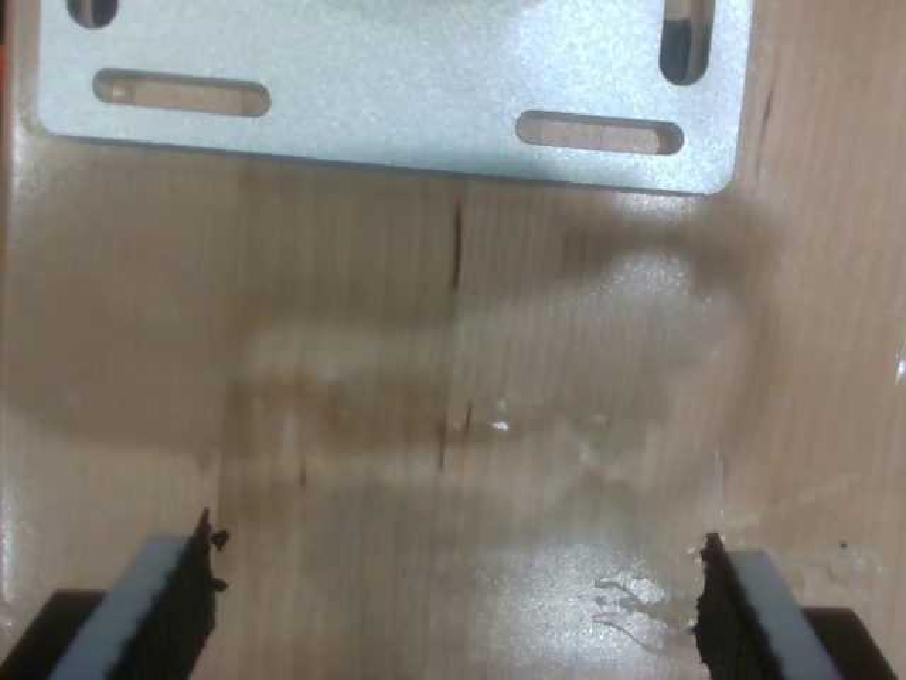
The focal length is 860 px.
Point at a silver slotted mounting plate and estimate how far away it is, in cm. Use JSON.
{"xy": [382, 99], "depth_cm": 15.9}
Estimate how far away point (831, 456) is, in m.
0.178
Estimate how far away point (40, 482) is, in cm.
17.1
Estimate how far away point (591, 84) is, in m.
0.160
